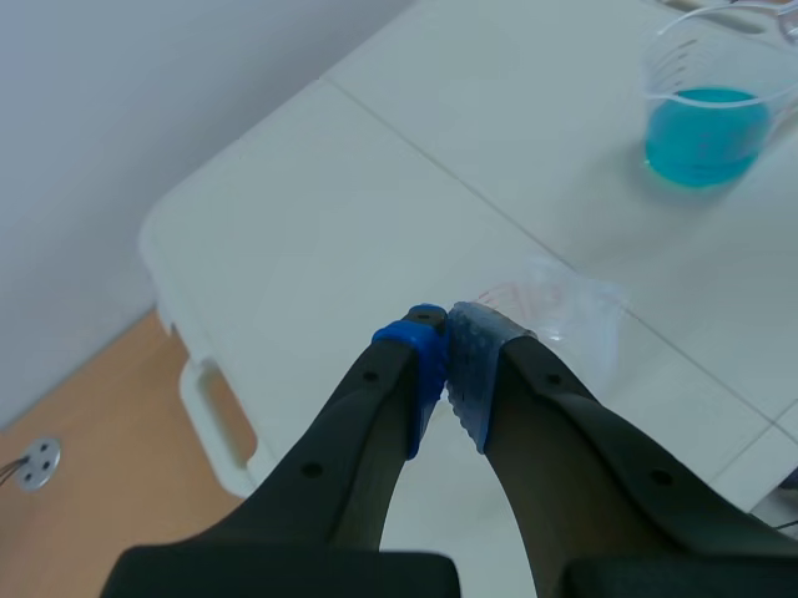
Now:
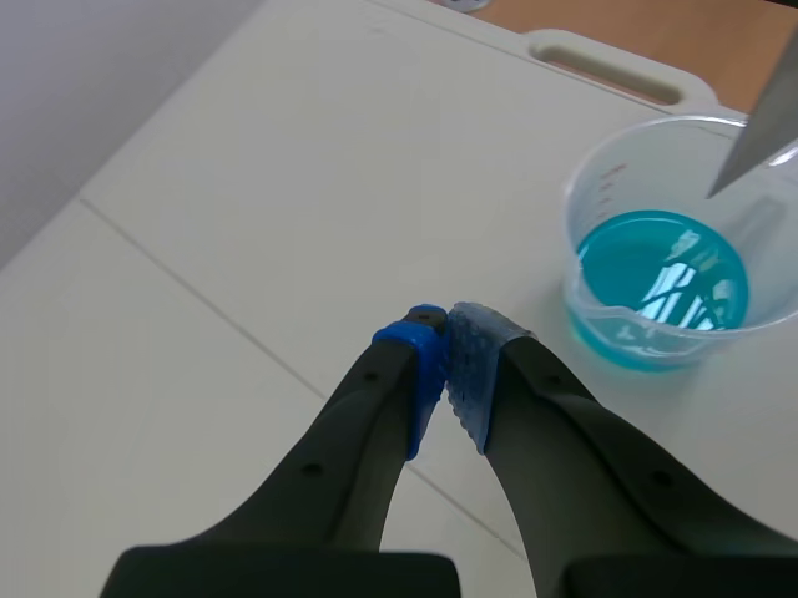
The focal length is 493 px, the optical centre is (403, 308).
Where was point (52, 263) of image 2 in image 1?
[293, 106]
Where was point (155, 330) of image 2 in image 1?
[357, 144]
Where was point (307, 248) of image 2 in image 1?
[466, 104]
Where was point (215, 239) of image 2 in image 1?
[404, 96]
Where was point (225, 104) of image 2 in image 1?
[421, 19]
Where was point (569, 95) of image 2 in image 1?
[672, 20]
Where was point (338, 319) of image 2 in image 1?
[480, 143]
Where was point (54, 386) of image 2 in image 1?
[287, 171]
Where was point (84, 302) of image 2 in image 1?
[311, 127]
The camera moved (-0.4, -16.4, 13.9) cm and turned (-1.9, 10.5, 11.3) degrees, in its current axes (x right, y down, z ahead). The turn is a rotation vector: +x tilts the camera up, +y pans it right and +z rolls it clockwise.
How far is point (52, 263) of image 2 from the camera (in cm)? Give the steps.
Same point in image 1: (293, 106)
Lens distortion: small
With the camera's turn undone = (293, 106) rotated by (1.9, -10.5, -11.3) degrees = (148, 109)
Shift in y = 109 - 263 = -154 px
Pixels from centre = 109 - 308 = -199 px
Depth = (focal length * move down - pixels from centre * move ahead) / shift = (493 * (-16.4) - (-199) * 13.9) / (-154) = (-8085.2 - (-2766.1)) / (-154) = -5319.1 / (-154) = 34.5 cm
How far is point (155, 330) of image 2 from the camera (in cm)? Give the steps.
Same point in image 1: (357, 144)
Lens distortion: small
With the camera's turn undone = (357, 144) rotated by (1.9, -10.5, -11.3) degrees = (227, 141)
Shift in y = 141 - 330 = -189 px
Pixels from centre = 141 - 308 = -167 px
Depth = (focal length * move down - pixels from centre * move ahead) / shift = (493 * (-16.4) - (-167) * 13.9) / (-189) = (-8085.2 - (-2321.3)) / (-189) = -5763.9 / (-189) = 30.5 cm
